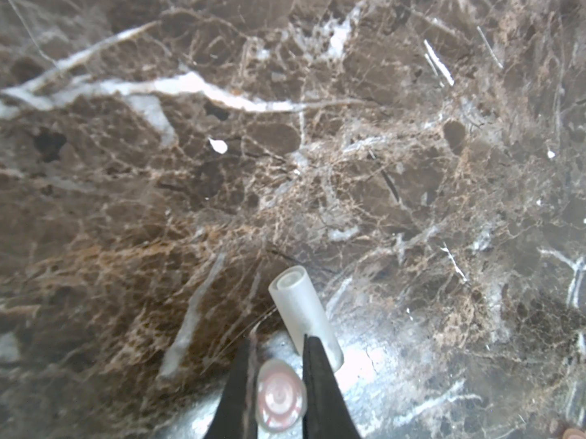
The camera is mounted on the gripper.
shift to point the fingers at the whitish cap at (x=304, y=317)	right 1 cm and up 1 cm
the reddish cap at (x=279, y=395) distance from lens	7 cm
